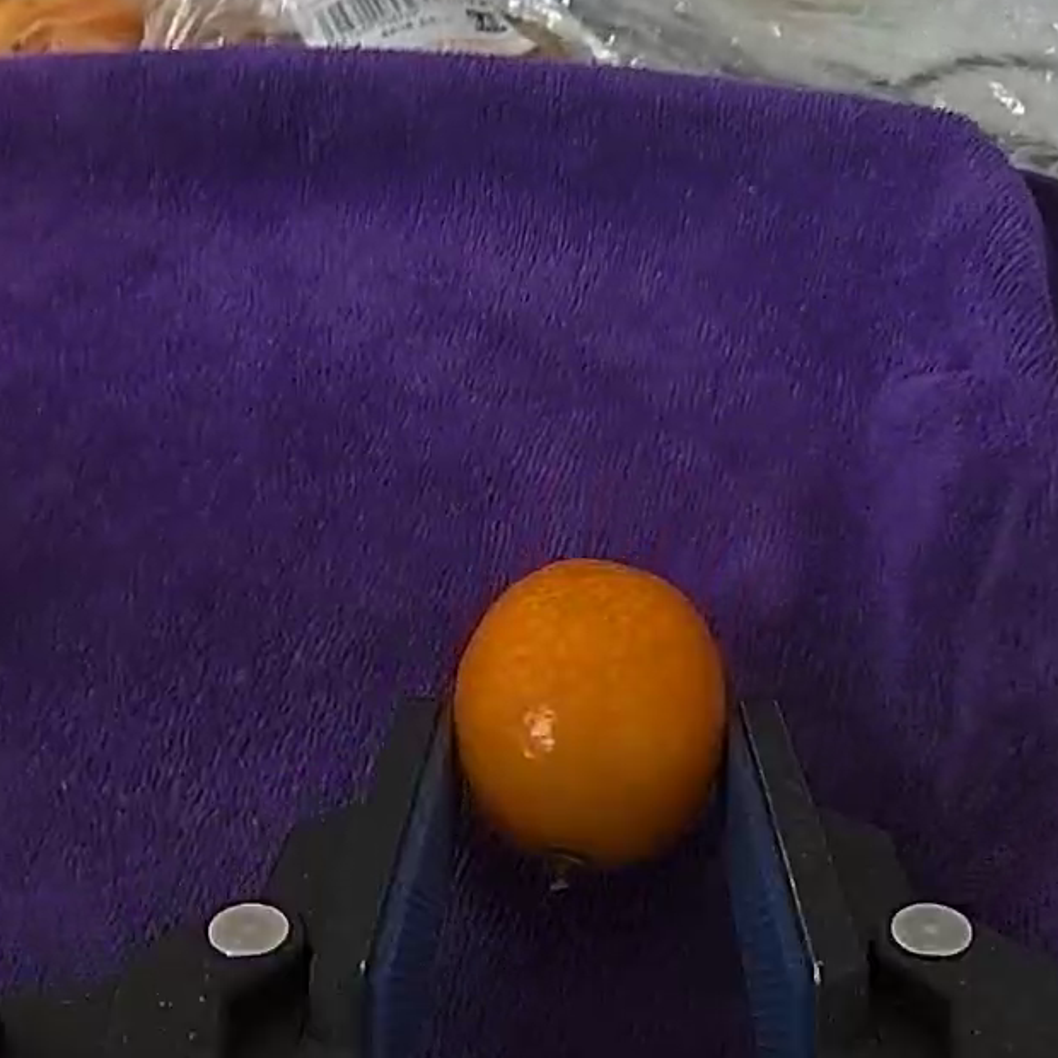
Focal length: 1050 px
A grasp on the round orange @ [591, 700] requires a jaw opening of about 2.9 cm.
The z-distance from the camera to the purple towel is 17.1 cm.
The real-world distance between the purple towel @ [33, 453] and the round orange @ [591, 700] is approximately 12.2 cm.
